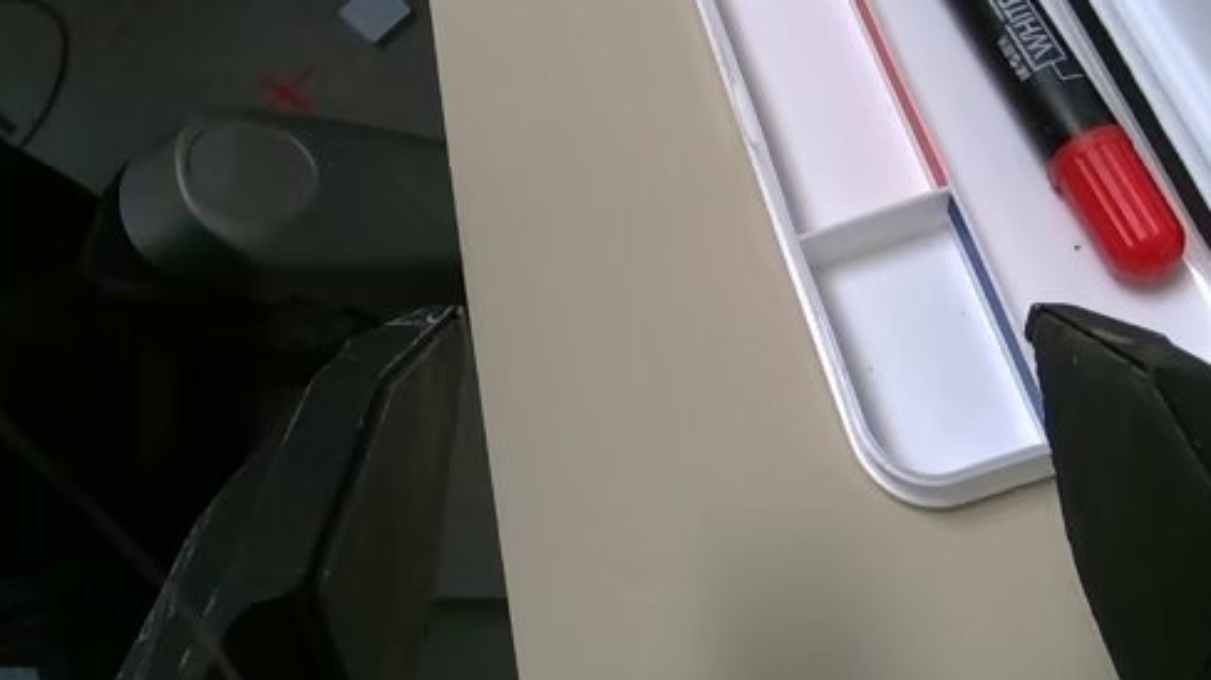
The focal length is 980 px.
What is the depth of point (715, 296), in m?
0.23
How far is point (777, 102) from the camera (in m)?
0.24
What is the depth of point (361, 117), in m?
1.20
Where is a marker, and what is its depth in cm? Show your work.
Location: (1103, 179)
Edges: (1004, 88), (1068, 50)
Apparent size = sqrt((1068 - 1004)^2 + (88 - 50)^2) = 74 px
Physical size ≈ 1.6 cm
Distance from the camera = focal length * physical size / apparent size = 980 * 1.6 / 74 = 21.2 cm
